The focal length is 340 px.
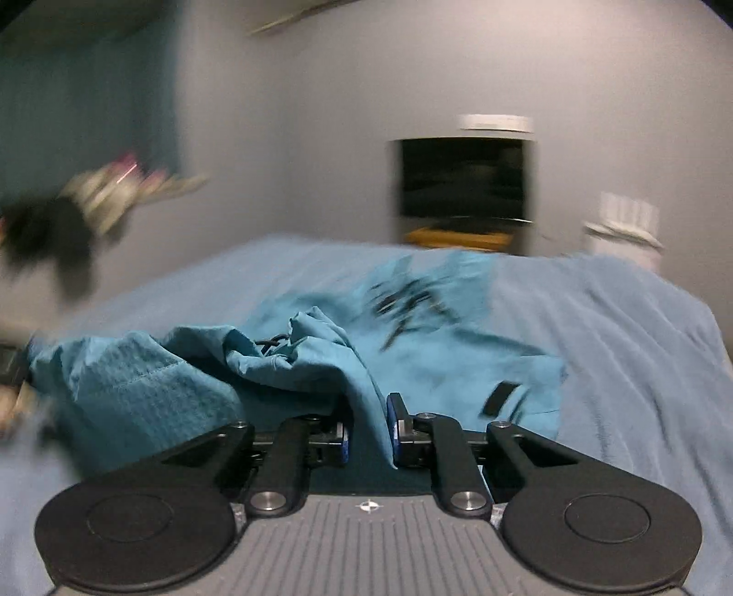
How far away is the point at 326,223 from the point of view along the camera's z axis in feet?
8.759

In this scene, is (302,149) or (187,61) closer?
(187,61)

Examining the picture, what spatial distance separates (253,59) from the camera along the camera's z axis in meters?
2.142

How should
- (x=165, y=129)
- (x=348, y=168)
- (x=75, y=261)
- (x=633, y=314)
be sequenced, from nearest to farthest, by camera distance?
1. (x=633, y=314)
2. (x=75, y=261)
3. (x=165, y=129)
4. (x=348, y=168)

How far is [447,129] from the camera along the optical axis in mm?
1932

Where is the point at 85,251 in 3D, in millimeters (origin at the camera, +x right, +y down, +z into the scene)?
(-1580, -345, 1449)

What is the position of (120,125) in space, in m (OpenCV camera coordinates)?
(-1.591, -1.214, 1.563)

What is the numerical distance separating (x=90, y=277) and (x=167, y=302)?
1.469 metres

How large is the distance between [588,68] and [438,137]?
43.52 inches

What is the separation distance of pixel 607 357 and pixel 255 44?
309.3cm

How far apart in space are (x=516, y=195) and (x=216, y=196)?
6.669 ft

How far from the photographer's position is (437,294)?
0.637 m

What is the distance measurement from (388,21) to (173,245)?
7.156ft

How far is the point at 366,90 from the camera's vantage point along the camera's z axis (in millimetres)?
2094

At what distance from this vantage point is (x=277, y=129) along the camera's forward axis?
2569 millimetres

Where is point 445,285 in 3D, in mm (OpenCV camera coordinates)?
(149, -52, 647)

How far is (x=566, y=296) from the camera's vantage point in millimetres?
641

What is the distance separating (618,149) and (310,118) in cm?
219.4

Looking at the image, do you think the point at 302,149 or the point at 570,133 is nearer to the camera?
the point at 570,133

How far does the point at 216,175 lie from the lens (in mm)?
2235

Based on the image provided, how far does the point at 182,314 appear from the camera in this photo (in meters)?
0.671

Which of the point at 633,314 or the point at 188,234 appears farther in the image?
the point at 188,234

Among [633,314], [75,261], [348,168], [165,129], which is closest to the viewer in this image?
[633,314]
